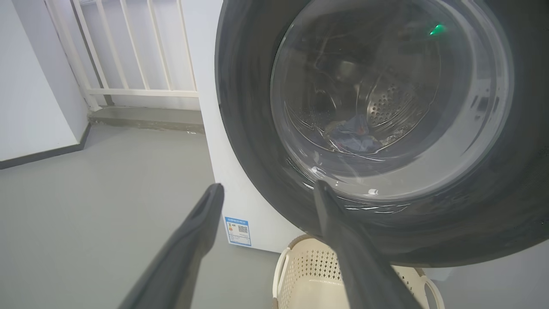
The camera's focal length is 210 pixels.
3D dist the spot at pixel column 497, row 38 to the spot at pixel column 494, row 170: 19.2 centimeters
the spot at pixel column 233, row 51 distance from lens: 29.9 centimeters
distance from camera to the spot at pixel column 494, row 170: 31.2 centimeters
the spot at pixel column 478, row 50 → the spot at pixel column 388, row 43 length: 12.5 centimeters
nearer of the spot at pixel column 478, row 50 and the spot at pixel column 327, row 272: the spot at pixel column 478, row 50
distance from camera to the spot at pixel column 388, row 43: 33.4 centimeters
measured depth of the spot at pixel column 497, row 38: 26.4 centimeters
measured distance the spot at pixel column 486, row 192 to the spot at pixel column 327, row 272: 40.5 centimeters
